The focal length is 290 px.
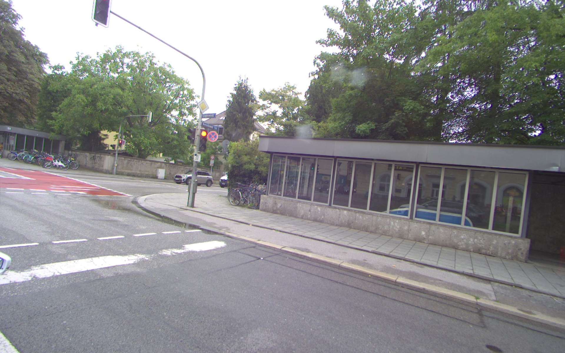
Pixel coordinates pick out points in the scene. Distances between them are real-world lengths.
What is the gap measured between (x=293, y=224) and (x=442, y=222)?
473 cm

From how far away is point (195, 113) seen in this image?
33882 mm

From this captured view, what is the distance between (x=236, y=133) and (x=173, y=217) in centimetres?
4006

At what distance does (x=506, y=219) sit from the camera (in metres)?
11.3

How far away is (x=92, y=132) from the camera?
30247mm

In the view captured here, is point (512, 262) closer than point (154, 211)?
Yes

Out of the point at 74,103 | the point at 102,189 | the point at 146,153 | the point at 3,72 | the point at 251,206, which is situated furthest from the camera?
the point at 3,72

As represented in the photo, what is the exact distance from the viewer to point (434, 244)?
29.6 ft

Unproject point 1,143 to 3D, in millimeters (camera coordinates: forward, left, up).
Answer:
(29896, 29045, 4031)

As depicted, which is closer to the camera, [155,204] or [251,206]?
[155,204]

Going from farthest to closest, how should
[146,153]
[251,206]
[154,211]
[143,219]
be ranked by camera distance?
[146,153], [251,206], [154,211], [143,219]

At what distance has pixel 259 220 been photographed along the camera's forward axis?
10.0 metres

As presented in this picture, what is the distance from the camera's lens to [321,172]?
15.4 meters

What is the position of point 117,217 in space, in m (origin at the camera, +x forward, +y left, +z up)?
(7.89, 4.52, -0.87)

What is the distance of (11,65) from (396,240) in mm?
49897

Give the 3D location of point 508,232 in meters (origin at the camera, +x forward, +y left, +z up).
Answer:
(9.59, -7.43, -1.52)

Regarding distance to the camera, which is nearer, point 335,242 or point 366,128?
point 335,242

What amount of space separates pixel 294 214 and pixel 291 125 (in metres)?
14.6

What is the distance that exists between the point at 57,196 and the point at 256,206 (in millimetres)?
7284

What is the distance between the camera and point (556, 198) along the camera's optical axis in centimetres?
1056

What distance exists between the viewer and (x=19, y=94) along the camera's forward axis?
36.8 meters

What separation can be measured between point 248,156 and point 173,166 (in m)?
18.9

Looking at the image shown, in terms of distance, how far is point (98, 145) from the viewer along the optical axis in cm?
3099
